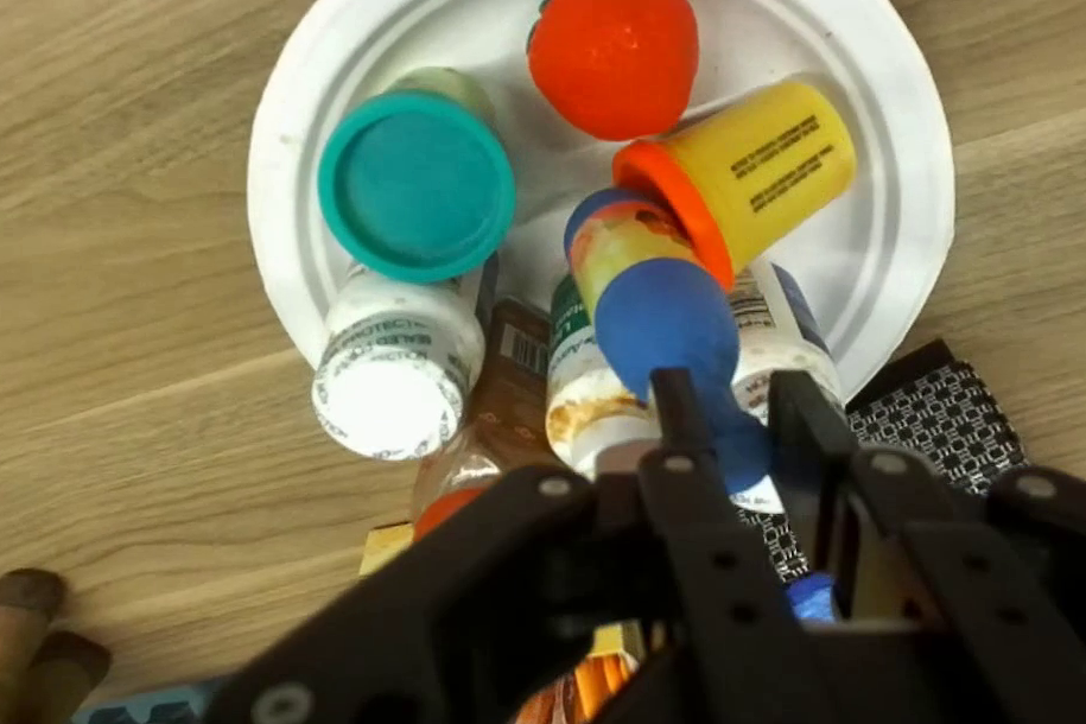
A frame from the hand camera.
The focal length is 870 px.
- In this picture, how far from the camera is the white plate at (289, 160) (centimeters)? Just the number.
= 25.9
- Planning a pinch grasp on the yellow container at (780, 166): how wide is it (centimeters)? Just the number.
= 3.8
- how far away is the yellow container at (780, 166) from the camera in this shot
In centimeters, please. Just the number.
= 23.0
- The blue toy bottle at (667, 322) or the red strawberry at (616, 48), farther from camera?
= red strawberry
